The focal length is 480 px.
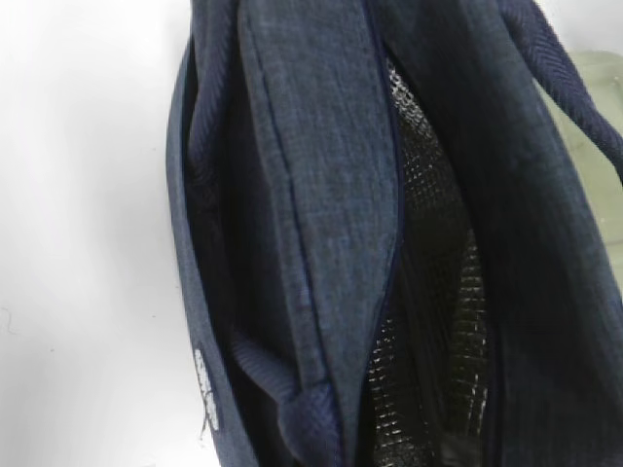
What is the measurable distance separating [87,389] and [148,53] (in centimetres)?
23.1

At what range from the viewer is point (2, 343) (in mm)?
309

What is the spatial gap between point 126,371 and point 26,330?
0.225 feet

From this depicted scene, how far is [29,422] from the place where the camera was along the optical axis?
0.997ft

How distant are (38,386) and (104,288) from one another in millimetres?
72

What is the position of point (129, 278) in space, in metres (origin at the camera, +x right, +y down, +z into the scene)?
(-0.121, 0.041, 0.320)

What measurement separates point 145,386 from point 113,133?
0.560 ft

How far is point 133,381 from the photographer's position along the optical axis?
312 mm

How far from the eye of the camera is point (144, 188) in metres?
0.329

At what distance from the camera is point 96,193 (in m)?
0.326

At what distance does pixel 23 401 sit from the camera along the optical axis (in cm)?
30.5

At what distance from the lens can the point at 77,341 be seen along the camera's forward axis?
1.026ft

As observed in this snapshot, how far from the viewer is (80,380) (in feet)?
1.016

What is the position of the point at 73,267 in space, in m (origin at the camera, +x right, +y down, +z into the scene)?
(-0.157, 0.033, 0.318)

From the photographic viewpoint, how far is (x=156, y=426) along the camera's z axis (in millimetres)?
310

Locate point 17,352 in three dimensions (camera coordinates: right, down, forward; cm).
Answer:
(-18.8, 8.6, 30.9)

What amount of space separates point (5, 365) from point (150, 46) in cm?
23.3

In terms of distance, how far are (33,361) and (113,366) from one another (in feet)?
0.163
